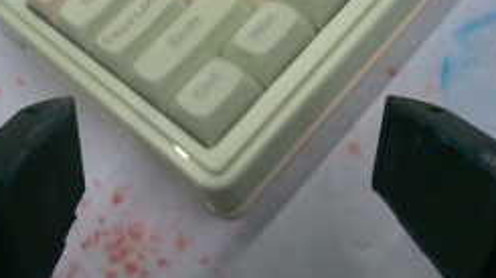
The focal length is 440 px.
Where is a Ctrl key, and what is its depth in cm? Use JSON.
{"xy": [213, 98], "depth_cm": 11.8}
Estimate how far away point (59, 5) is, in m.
0.15
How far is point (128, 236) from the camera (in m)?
0.14
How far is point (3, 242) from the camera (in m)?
0.07
